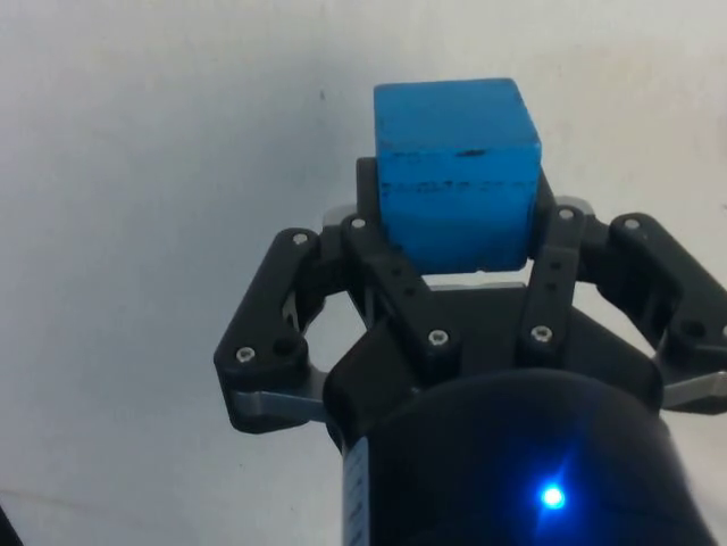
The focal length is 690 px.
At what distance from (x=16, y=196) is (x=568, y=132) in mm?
318

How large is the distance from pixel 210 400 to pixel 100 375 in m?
0.079

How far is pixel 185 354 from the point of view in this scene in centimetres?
48.3

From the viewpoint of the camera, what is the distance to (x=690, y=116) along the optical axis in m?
0.389

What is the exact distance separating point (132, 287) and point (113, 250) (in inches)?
1.14

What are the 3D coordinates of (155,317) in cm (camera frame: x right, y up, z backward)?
(-14.0, -2.2, -46.2)

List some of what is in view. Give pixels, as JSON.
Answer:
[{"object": "blue cube", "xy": [458, 171]}]

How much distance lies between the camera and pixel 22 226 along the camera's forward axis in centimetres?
41.6

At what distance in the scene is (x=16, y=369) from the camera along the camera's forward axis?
0.486 metres

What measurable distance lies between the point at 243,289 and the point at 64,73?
163 millimetres

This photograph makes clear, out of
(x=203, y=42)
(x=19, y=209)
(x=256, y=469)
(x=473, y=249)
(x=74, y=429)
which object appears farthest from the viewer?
(x=256, y=469)

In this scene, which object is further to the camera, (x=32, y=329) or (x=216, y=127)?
(x=32, y=329)

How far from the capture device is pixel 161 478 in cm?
56.4

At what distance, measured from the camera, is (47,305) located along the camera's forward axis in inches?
17.81

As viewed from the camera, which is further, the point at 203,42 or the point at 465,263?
the point at 203,42

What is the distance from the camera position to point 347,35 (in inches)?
13.94

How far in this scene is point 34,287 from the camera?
0.443 meters

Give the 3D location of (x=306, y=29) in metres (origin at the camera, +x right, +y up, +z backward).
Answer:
(-0.030, 0.129, -0.351)
